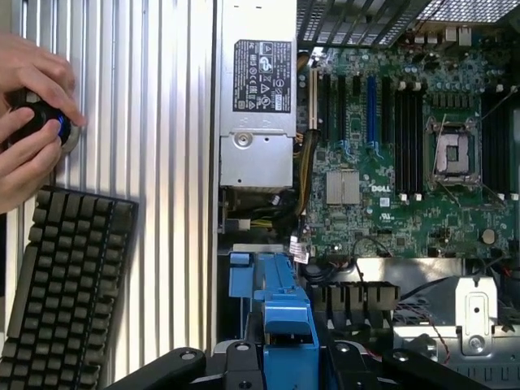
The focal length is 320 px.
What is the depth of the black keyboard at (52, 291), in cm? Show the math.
True span ≈ 11.8 cm
Endpoints: (18, 284), (114, 305)
Span in pixels = √((114 − 18)² + (305 − 284)²) = 98 px
Depth = focal length × true span ÷ span in pixels = 320 × 11.8 ÷ 98 = 38.5 cm
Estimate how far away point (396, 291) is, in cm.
34.8
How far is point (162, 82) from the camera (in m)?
0.441
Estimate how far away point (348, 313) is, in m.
0.346
